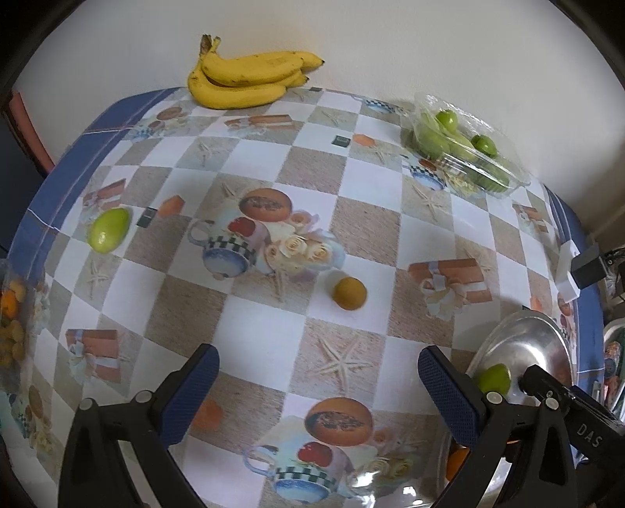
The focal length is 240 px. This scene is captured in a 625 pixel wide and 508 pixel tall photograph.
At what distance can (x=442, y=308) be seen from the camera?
19.7 cm

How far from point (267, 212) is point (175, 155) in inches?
6.54

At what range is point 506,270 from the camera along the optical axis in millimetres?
221

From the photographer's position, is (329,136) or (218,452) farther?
(329,136)

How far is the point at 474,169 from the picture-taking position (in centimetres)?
24.3

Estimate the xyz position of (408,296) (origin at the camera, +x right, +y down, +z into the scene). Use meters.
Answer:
(0.080, 0.019, 0.199)

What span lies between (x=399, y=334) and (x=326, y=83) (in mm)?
411

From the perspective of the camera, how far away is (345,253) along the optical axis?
209mm

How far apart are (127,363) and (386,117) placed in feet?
1.490

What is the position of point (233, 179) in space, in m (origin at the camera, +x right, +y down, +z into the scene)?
(-0.088, -0.102, 0.230)

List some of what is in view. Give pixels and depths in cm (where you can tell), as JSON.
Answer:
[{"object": "bowl", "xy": [524, 340]}, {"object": "small brown-yellow fruit", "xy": [349, 293], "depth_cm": 17.6}, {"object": "green mango", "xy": [108, 235]}]

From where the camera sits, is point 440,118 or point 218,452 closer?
point 218,452

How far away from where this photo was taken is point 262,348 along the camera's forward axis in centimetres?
17.4

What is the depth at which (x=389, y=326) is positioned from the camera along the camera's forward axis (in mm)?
188

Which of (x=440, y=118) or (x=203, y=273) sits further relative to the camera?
(x=440, y=118)

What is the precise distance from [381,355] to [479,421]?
0.125 meters

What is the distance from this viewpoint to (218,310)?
0.182m

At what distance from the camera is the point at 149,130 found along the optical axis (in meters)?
0.265
